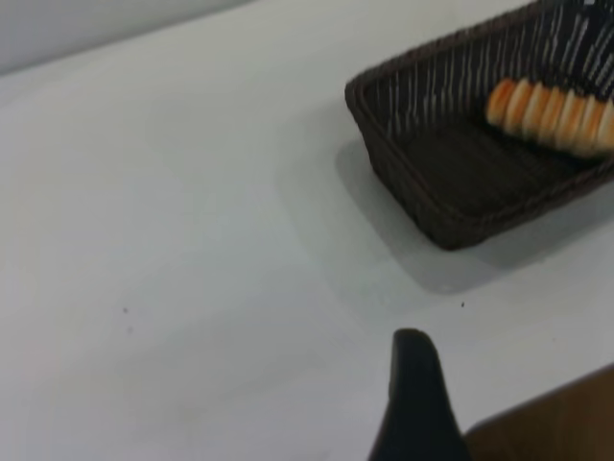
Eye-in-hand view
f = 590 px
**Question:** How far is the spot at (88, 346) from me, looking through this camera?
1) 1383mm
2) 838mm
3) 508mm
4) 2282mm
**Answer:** 3

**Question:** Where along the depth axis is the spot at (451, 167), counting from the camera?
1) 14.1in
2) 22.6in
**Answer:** 2

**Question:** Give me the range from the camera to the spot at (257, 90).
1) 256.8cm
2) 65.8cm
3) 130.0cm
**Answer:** 2

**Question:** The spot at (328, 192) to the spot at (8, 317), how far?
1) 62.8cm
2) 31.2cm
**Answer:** 2

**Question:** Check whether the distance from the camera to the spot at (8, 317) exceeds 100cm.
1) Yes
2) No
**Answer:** 2

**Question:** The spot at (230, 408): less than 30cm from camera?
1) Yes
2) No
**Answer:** 2

